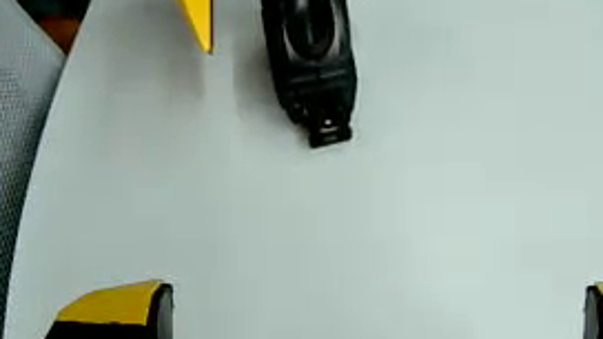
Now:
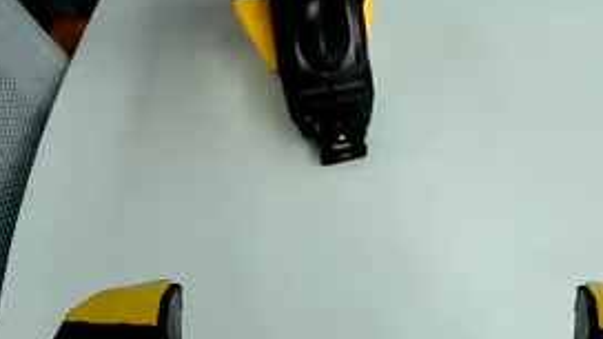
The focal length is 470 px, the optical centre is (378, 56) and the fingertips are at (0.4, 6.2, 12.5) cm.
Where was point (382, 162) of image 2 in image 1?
[367, 151]
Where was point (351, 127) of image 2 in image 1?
[336, 112]
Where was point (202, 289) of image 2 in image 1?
[197, 284]
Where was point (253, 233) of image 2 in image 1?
[246, 218]
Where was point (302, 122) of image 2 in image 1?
[291, 108]
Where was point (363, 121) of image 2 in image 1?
[347, 106]
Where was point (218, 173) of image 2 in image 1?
[211, 162]
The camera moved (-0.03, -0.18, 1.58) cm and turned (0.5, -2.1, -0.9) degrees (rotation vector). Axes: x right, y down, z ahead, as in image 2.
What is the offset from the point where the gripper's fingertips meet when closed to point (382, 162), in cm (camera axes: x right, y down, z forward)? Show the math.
Same point in image 1: (367, 151)
Lens distortion: small
Without the rotation = (367, 151) rotated by (-0.5, 2.1, 0.9) degrees = (383, 155)
Disparity in y = 155 - 162 = -7 px, too small to triangulate
Depth ≈ 23.3 cm
Right of the camera = (x - centre x) · depth / focal length = (382 - 378) · 23.3 / 470 = 0.2 cm
Down from the camera = (y - centre y) · depth / focal length = (162 - 56) · 23.3 / 470 = 5.3 cm
From the fingertips = (right, down, depth) - fingertips = (0.2, 5.3, 23.3) - (0.4, 6.2, 12.5) = (-0.2, -0.9, 10.8) cm
Would the fingertips close on that exact spot? no
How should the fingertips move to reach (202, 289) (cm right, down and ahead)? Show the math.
Same point in image 1: (197, 284)
Lens distortion: too large to triangulate
Depth ≈ 17.6 cm
Right of the camera ≈ -7.6 cm
Down from the camera ≈ 10.1 cm
From the fingertips = (right, down, depth) - fingertips = (-7.6, 10.1, 17.6) - (0.4, 6.2, 12.5) = (-8.0, 3.9, 5.1) cm
Would the fingertips close on that exact spot? no
